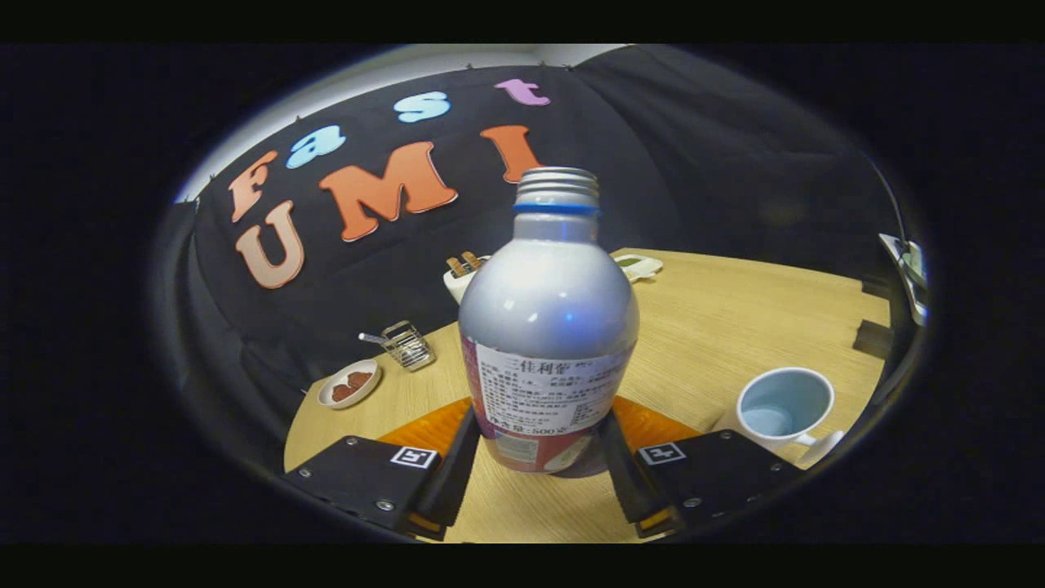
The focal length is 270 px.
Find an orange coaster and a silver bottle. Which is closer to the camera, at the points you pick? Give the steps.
Orange coaster: at (424, 429), depth ≈ 10.1 cm
Silver bottle: at (549, 327), depth ≈ 7.5 cm
Depths: 7.5 < 10.1
Answer: silver bottle
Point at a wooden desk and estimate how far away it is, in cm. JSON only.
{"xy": [735, 327], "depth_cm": 24.9}
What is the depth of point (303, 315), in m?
0.546
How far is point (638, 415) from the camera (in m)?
0.108
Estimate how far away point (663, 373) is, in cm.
24.6
